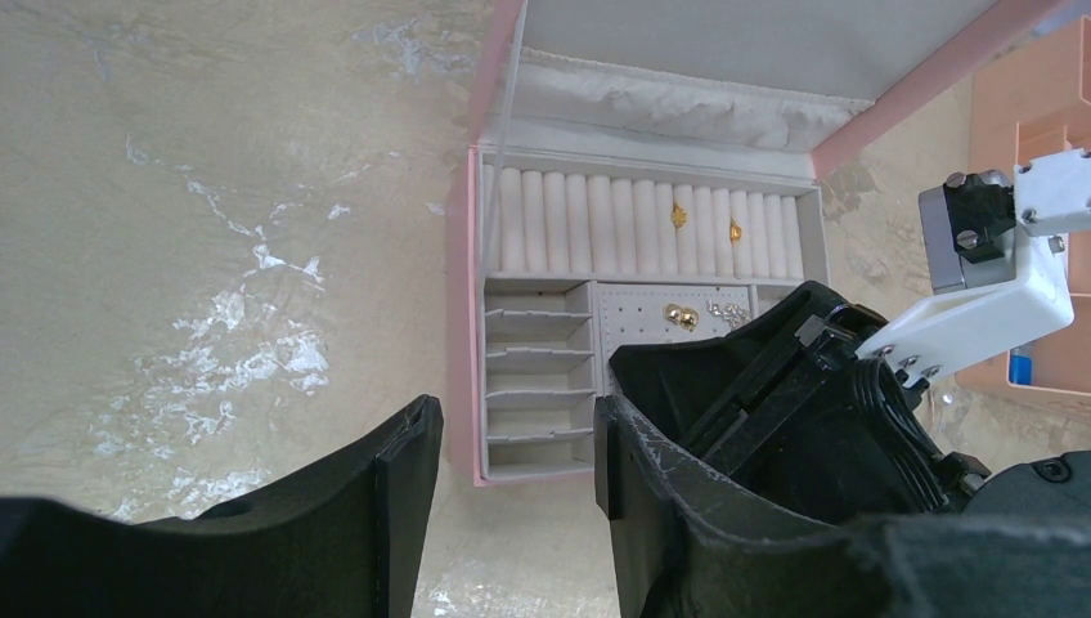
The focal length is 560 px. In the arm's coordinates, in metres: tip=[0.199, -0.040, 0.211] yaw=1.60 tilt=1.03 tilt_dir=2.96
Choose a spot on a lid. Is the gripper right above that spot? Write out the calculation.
Lid: pixel (744, 76)
Going straight down, the gripper lands at: (430, 406)
Gap right in the image ~ 0.134 m
Gap up in the image ~ 0.164 m
Image right, in the arm's axes = (cos(yaw), sin(yaw)) = (cos(1.60), sin(1.60)) = (-0.029, 1.000)
Image up, in the arm's axes = (-sin(yaw), cos(yaw)) = (-1.000, -0.029)
Move = gap right * image right + gap up * image up = 0.134 * (-0.029, 1.000) + 0.164 * (-1.000, -0.029) = (-0.168, 0.129) m
Goal = tip + move = (0.199, -0.040) + (-0.168, 0.129) = (0.031, 0.089) m
Distance to move = sqrt((-0.168)**2 + 0.129**2) = 0.212 m
Lined up (within 0.02 m)? 0.212 >= 0.02, so no
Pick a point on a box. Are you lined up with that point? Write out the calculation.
Box: pixel (664, 121)
Going straight down, the gripper lands at: (430, 406)
Gap right in the image ~ 0.106 m
Gap up in the image ~ 0.152 m
Image right, in the arm's axes = (cos(yaw), sin(yaw)) = (cos(1.60), sin(1.60)) = (-0.029, 1.000)
Image up, in the arm's axes = (-sin(yaw), cos(yaw)) = (-1.000, -0.029)
Move = gap right * image right + gap up * image up = 0.106 * (-0.029, 1.000) + 0.152 * (-1.000, -0.029) = (-0.155, 0.102) m
Goal = tip + move = (0.199, -0.040) + (-0.155, 0.102) = (0.044, 0.062) m
Distance to move = sqrt((-0.155)**2 + 0.102**2) = 0.186 m
Lined up (within 0.02 m)? 0.186 >= 0.02, so no
